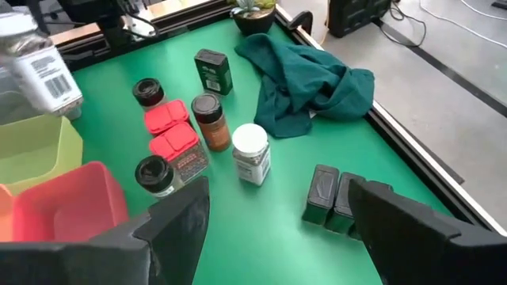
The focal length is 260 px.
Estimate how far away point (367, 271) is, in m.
0.34
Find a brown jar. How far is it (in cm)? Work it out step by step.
Pixel: (207, 107)
Opposite edges: (199, 128), (224, 117)
Size in pixels = sqrt((224 - 199)**2 + (128 - 117)**2) = 27 px
Physical size ~ 4.2 cm
Depth = focal length * physical size / size in pixels = 260 * 4.2 / 27 = 40.4 cm
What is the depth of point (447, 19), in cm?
205.9
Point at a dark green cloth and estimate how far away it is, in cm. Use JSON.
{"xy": [309, 80], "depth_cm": 44.4}
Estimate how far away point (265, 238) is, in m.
0.37
